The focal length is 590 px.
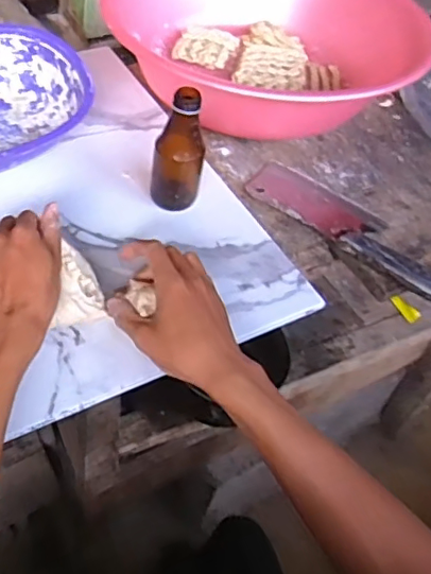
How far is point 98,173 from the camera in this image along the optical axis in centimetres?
64.0

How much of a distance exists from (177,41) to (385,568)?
2.260ft

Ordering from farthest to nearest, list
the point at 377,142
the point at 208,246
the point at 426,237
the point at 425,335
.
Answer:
the point at 425,335 → the point at 377,142 → the point at 426,237 → the point at 208,246

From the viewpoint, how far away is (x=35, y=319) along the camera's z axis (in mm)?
437

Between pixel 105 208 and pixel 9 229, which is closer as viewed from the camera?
pixel 9 229

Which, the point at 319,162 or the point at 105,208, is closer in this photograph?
the point at 105,208

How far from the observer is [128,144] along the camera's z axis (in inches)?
26.83

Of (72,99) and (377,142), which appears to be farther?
(377,142)

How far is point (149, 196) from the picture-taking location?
63.6 cm

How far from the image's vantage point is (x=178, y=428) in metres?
0.867

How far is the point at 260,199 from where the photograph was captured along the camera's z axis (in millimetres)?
674

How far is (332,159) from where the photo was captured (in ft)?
2.481

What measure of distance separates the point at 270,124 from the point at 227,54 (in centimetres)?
13.5

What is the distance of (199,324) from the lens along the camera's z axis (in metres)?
0.474

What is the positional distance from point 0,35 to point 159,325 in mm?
431

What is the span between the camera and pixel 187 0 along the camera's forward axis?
0.862m

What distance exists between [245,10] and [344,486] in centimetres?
73.9

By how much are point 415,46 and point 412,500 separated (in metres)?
1.129

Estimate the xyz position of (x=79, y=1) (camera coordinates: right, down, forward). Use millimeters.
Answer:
(-267, -566, 1079)

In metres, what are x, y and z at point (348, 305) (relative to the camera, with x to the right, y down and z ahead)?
(0.219, 0.023, 1.070)

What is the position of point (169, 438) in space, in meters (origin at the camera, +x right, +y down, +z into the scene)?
(-0.069, 0.205, 0.857)

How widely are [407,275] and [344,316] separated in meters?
0.438

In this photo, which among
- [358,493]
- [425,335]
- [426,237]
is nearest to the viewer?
[358,493]
